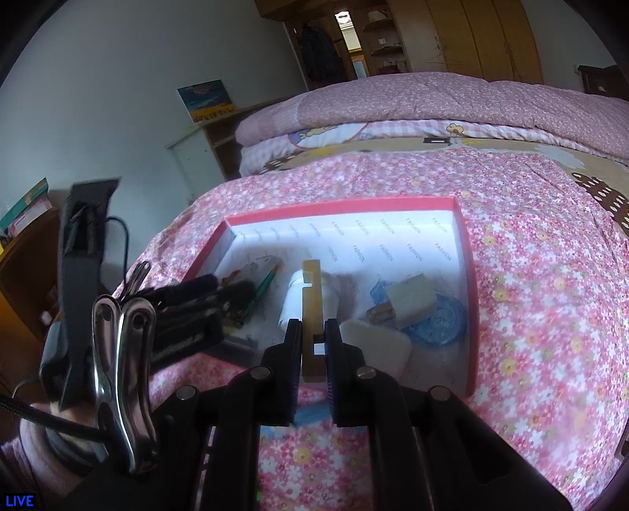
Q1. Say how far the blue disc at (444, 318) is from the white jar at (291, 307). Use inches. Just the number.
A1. 4.3

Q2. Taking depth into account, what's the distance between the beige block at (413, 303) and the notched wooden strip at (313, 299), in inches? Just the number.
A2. 2.4

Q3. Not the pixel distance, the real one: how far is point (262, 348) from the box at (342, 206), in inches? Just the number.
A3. 6.3

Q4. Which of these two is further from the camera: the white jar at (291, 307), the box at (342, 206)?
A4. box

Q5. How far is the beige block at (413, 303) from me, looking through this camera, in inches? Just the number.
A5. 5.4

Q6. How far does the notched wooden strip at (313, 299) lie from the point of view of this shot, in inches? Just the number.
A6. 5.3

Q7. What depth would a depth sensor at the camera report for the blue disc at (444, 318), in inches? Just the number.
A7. 5.8

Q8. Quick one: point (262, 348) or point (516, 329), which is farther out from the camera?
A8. point (262, 348)

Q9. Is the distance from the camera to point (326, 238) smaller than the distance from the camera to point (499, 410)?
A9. no

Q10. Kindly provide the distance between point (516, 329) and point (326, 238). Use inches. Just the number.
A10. 8.1

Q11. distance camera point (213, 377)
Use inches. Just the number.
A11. 7.6

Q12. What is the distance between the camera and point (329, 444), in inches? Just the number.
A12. 5.1

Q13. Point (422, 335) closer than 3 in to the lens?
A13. no

